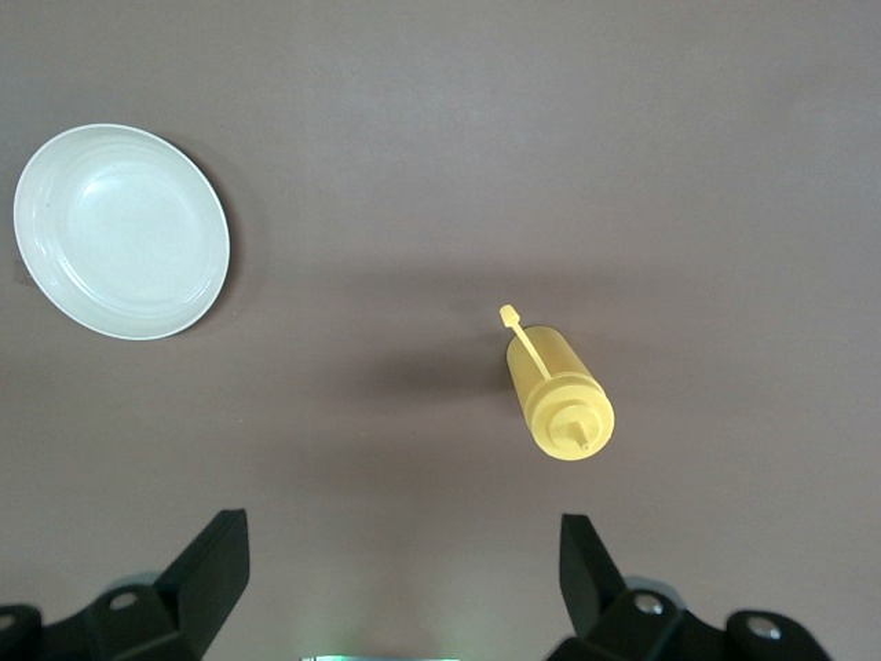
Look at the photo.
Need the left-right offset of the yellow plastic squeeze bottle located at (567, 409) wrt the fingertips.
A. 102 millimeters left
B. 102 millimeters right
B
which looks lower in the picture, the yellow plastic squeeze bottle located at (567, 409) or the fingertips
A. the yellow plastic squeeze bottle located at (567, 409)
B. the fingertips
B
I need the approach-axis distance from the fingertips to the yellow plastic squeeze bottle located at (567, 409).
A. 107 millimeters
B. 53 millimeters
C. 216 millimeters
C
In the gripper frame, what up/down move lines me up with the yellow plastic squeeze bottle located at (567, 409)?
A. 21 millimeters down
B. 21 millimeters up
A
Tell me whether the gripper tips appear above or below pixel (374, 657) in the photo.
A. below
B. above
B
